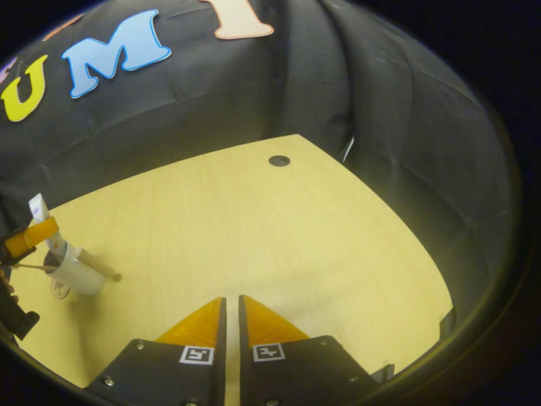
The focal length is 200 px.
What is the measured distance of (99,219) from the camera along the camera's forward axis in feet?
1.135

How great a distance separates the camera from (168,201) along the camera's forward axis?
1.292ft

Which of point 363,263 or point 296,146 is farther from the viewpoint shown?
point 296,146

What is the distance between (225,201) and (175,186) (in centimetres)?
16.1

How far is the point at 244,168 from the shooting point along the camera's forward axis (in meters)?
0.473

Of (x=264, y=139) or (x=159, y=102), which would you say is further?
(x=264, y=139)

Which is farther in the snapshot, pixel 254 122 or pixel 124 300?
pixel 254 122

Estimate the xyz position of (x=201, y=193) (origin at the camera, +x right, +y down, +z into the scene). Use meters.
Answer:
(-0.156, -0.026, 0.410)

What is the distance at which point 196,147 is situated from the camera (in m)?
0.539

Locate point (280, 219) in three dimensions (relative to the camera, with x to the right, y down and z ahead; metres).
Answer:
(0.018, 0.033, 0.341)

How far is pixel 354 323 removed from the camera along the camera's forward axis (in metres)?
0.197

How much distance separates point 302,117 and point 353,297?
59.0 centimetres

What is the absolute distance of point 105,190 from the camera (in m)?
0.440

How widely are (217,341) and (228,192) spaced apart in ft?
1.178

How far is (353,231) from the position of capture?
1.034 ft

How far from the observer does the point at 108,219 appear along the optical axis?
345mm

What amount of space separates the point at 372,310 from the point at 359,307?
27 mm

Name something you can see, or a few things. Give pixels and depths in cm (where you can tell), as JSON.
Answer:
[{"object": "toothpaste tube", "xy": [38, 208]}, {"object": "brownish toothbrush handle", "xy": [101, 268], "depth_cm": 19.5}, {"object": "wooden desktop", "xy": [263, 229], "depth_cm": 32.6}]
